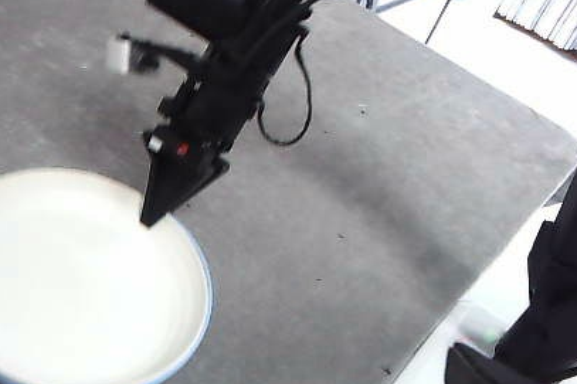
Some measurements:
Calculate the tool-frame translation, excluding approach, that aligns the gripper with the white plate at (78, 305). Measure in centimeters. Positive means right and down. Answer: (-10.7, 18.0)
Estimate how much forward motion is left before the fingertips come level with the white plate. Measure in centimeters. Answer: 35.0
